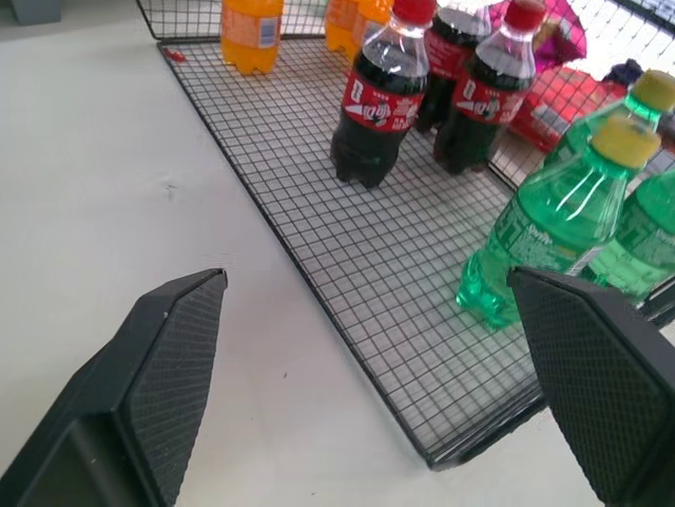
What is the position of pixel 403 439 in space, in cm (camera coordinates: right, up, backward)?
(4.3, -11.3, -25.0)

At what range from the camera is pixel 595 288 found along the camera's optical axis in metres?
0.076

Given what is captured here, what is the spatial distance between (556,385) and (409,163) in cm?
36.8

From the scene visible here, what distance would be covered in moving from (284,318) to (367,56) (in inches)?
7.82

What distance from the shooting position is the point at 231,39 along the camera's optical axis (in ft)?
1.406

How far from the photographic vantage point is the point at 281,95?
0.449 m

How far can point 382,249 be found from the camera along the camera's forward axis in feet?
1.126

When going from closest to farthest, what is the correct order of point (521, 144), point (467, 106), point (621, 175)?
1. point (621, 175)
2. point (467, 106)
3. point (521, 144)

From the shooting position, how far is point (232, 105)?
0.419 metres

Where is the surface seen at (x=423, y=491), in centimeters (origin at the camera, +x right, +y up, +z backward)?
(5.1, -13.5, -23.4)

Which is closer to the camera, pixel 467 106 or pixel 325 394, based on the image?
pixel 325 394

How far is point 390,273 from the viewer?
1.084 feet

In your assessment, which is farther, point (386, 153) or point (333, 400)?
point (386, 153)

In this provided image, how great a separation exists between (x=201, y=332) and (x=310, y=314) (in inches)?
8.13

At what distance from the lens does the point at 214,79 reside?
1.439 feet

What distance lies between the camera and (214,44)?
48.4cm

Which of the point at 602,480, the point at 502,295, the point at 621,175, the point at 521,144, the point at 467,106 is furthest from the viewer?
the point at 521,144

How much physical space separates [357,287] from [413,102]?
0.486 ft

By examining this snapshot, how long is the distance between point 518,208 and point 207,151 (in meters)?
0.260

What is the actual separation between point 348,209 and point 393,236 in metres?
0.046

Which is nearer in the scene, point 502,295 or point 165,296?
point 165,296

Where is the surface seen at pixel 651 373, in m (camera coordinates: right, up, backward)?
(0.046, -0.017, -0.060)

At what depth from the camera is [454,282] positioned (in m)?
0.339
